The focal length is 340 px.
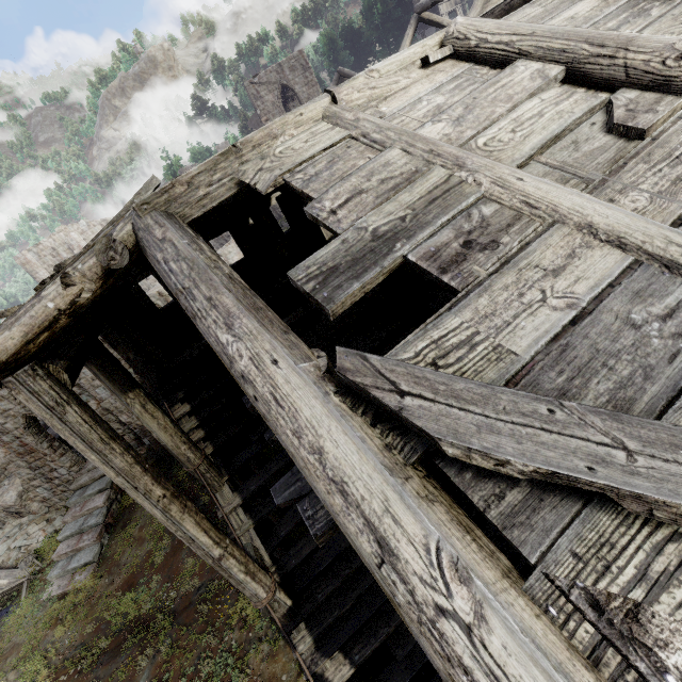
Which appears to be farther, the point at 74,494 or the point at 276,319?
the point at 74,494

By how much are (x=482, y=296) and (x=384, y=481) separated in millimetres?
1430

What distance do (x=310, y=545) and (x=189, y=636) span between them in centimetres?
699

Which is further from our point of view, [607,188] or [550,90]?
[550,90]

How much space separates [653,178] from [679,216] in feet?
1.52

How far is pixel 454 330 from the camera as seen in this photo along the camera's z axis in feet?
7.45

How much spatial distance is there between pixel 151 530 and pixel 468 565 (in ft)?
57.7

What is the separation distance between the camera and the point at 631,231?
7.74ft

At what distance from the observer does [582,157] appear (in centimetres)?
304

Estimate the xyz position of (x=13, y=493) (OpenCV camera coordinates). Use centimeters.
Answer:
(-1710, 798, 1780)

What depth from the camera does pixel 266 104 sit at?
30.9 m

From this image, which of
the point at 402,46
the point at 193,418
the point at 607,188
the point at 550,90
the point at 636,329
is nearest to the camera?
the point at 636,329

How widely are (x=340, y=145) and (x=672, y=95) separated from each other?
316 centimetres

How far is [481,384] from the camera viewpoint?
1.91 metres

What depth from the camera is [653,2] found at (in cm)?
443

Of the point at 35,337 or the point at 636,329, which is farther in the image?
the point at 35,337

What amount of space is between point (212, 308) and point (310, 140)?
96.7 inches

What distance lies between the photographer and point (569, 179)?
2918 mm

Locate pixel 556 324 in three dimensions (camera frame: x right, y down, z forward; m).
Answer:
(1.37, -0.11, 2.17)

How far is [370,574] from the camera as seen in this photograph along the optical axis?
21.4ft

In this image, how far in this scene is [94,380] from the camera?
1488 centimetres

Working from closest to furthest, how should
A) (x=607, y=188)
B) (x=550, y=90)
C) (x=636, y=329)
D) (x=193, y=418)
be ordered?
(x=636, y=329) → (x=607, y=188) → (x=550, y=90) → (x=193, y=418)

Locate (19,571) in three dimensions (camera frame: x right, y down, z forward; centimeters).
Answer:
(-1504, 1080, 1596)
